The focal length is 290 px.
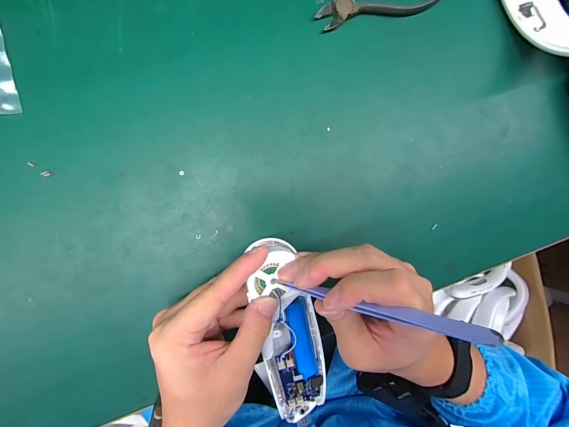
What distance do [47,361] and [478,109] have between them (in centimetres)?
45.3

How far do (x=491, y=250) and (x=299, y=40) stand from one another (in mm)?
276

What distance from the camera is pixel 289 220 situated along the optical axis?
26.0 cm

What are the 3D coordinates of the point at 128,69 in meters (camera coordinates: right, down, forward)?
(-0.130, -0.121, 0.239)

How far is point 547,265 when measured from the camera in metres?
1.029

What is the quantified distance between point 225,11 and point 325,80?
103mm

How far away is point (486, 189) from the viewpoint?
28.8 centimetres

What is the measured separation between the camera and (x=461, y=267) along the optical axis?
0.284m

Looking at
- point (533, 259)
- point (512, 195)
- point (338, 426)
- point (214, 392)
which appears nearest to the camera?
point (214, 392)

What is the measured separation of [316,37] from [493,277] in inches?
38.36

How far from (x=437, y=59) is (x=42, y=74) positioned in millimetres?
344

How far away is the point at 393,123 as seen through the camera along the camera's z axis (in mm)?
271

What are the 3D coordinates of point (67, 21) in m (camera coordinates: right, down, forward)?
(-0.175, -0.155, 0.231)

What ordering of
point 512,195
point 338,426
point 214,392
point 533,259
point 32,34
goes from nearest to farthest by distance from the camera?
point 214,392
point 32,34
point 512,195
point 338,426
point 533,259

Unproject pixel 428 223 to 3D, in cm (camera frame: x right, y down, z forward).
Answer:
(13.9, 1.0, 27.9)

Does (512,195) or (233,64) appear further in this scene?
(512,195)

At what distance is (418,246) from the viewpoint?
0.909ft

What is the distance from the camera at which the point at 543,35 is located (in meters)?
0.273

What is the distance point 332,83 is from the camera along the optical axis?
10.35 inches

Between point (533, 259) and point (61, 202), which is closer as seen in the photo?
point (61, 202)

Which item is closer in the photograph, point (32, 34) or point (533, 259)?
point (32, 34)

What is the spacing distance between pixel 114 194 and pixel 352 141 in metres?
0.215

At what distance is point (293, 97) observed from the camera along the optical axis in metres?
0.257
